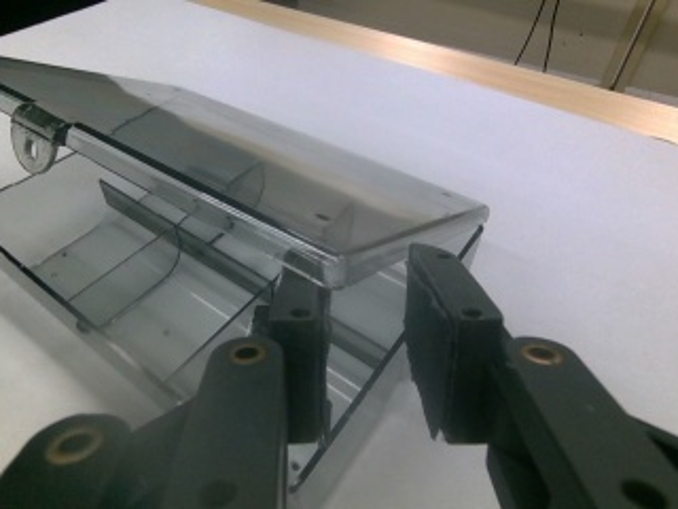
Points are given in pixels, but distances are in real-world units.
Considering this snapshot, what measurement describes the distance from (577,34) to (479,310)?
4.676 feet

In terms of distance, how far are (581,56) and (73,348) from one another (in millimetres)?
1426

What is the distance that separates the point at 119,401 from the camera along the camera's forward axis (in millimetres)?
176

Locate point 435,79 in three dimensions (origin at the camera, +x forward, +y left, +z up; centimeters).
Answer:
(36.6, -7.6, 13.9)

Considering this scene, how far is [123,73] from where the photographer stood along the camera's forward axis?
368 mm

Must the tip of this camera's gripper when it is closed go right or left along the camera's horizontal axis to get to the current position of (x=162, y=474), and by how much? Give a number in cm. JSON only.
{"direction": "left", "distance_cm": 2.6}

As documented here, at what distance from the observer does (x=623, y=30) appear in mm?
1168

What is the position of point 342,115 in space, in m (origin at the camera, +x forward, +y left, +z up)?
(0.326, -0.002, 0.098)

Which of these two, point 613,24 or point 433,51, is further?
point 613,24

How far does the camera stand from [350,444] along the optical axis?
0.152 metres

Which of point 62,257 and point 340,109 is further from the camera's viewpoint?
point 340,109

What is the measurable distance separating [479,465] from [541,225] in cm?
13.9

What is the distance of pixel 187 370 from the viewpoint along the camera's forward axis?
18.4 cm

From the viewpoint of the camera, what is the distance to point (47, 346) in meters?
0.192

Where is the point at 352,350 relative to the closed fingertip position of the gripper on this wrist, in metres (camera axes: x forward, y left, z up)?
(0.075, 0.001, -0.033)

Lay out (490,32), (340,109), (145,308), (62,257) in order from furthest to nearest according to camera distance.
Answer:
(490,32) → (340,109) → (62,257) → (145,308)

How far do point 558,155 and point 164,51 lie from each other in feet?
1.078

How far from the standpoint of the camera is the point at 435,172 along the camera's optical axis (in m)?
0.282

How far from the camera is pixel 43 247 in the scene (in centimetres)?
22.8

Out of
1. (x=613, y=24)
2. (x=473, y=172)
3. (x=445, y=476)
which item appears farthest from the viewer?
(x=613, y=24)

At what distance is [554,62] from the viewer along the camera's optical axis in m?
1.289

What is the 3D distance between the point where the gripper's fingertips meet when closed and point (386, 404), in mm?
83

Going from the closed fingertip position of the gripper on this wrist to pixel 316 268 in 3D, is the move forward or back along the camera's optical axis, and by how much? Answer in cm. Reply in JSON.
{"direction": "back", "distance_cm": 2.6}

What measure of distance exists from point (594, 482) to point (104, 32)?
50.7 cm

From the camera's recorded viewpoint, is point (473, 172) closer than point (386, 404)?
No

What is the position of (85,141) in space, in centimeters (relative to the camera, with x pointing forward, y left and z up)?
(13.4, 7.5, 3.4)

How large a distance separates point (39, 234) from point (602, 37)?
4.571ft
